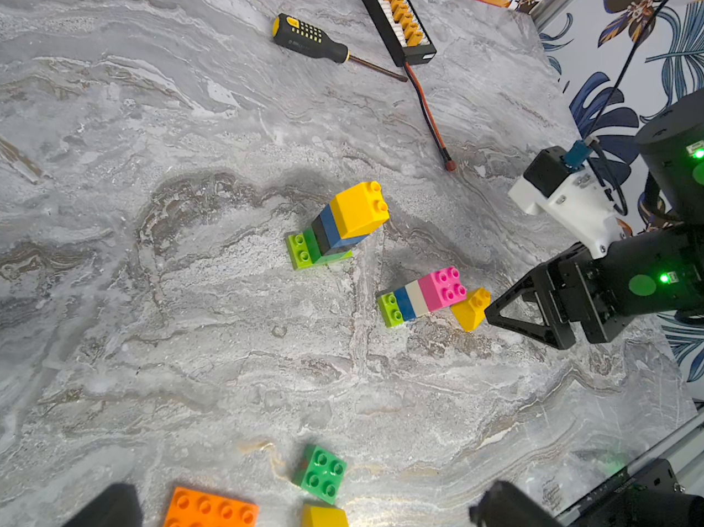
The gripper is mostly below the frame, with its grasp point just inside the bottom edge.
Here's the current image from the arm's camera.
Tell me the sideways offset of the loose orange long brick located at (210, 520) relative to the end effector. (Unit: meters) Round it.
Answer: Looks like 0.07 meters left.
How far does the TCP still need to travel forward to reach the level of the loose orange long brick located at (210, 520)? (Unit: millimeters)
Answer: Something like 105 millimeters.
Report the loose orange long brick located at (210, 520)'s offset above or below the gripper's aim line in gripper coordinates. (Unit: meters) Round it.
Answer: The gripper should go 0.17 meters down.
